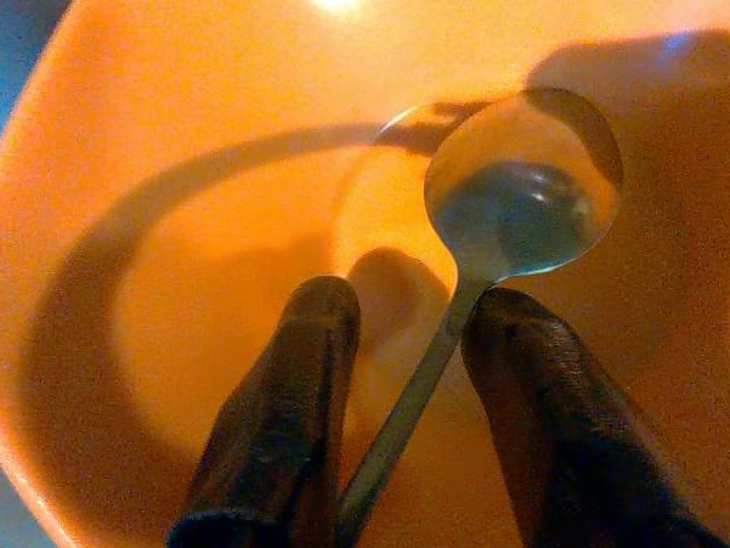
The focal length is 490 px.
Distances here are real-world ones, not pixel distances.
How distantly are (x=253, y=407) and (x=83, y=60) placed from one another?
7.2cm

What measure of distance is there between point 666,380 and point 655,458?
0.059 meters

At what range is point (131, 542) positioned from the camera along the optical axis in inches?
2.97

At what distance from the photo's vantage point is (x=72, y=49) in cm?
8.7

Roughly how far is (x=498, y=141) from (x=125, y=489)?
0.099m

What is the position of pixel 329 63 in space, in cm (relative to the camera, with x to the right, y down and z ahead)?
(-0.9, -5.1, 11.9)

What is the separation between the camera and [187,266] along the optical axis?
107 millimetres

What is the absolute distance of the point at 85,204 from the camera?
0.306ft

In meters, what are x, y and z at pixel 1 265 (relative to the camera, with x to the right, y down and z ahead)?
(-0.061, -0.001, 0.083)

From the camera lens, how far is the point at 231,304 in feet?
0.376

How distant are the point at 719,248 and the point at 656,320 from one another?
21 millimetres

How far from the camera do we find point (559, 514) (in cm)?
6.1

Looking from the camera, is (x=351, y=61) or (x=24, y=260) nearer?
(x=24, y=260)

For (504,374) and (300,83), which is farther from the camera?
(300,83)

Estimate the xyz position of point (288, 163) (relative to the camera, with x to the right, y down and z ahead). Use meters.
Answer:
(-0.019, -0.027, 0.121)

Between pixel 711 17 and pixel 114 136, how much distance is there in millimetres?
120

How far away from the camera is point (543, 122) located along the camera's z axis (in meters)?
0.112

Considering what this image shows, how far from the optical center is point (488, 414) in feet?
0.279

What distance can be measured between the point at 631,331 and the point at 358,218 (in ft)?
0.242

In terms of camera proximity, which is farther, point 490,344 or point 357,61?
point 357,61

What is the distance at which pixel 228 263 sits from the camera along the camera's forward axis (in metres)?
0.112
